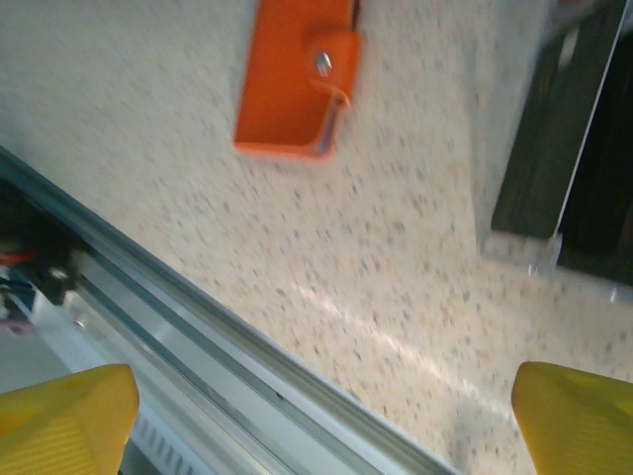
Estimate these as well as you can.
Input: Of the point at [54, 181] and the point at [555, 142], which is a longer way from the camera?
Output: the point at [54, 181]
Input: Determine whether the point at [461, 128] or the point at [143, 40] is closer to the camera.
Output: the point at [461, 128]
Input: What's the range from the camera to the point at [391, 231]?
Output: approximately 207 millimeters
